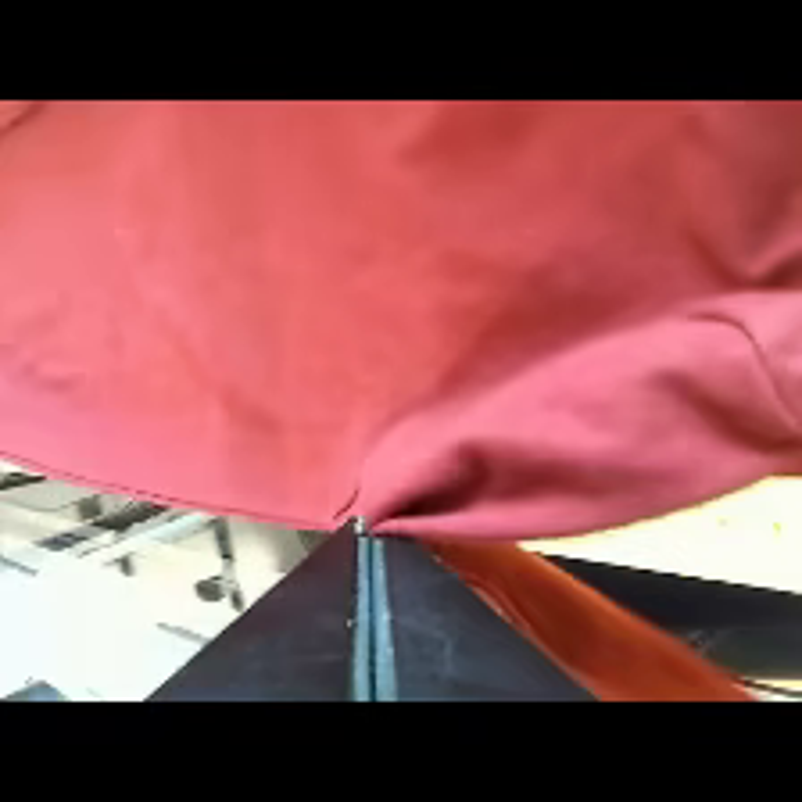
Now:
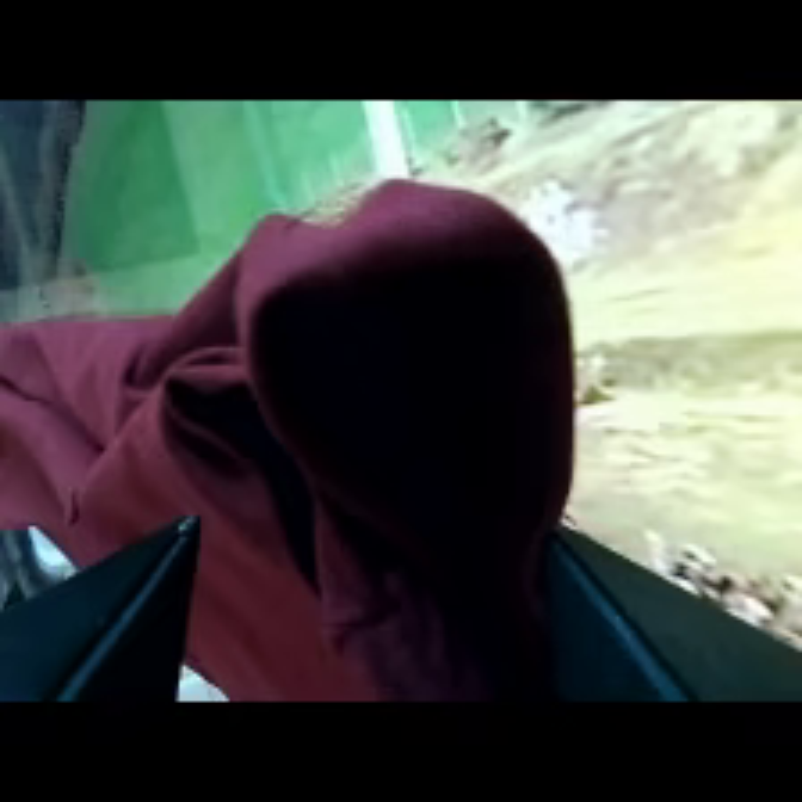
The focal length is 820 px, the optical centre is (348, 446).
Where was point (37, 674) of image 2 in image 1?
on the gripper
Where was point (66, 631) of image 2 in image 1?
on the gripper
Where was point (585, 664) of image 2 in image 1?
on the gripper
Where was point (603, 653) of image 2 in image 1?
on the gripper
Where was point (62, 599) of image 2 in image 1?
on the gripper
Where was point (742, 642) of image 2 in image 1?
on the gripper
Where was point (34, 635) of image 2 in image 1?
on the gripper
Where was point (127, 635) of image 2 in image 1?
on the gripper
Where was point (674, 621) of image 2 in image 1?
on the gripper
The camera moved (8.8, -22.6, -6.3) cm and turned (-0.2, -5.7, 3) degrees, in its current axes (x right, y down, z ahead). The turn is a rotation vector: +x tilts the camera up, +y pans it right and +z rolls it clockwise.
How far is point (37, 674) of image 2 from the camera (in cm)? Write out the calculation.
Match in image 1: it moves with the camera, so can't triangulate
Depth: about 10.3 cm
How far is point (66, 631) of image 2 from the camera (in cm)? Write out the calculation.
Match in image 1: it moves with the camera, so can't triangulate
Depth: about 11.3 cm
